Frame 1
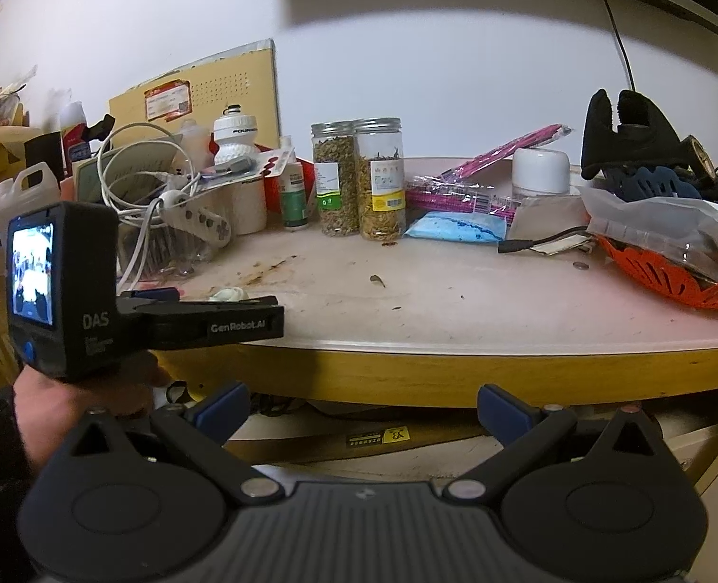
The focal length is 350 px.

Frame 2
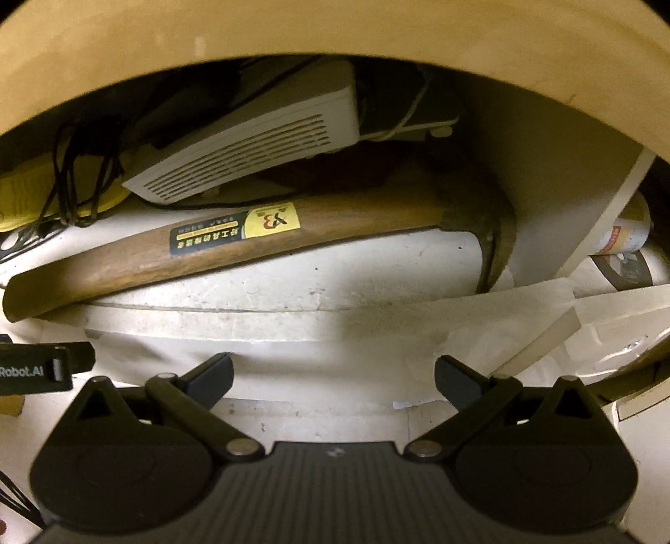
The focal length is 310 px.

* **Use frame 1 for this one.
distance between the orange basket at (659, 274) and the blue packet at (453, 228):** 0.23 m
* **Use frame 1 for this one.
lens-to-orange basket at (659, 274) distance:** 0.21 m
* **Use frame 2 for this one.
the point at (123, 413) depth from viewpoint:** 0.06 m
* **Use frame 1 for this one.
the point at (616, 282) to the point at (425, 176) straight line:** 0.28 m
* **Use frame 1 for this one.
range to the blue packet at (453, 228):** 0.39 m
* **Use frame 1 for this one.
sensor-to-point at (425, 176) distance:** 0.45 m
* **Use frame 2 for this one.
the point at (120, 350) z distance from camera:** 0.14 m
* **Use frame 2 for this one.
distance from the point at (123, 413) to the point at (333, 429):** 0.17 m
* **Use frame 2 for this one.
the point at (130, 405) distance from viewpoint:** 0.07 m
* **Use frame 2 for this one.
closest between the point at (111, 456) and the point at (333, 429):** The point at (111, 456)
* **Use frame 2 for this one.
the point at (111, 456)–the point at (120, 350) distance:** 0.12 m
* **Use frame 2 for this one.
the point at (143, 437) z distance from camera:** 0.05 m
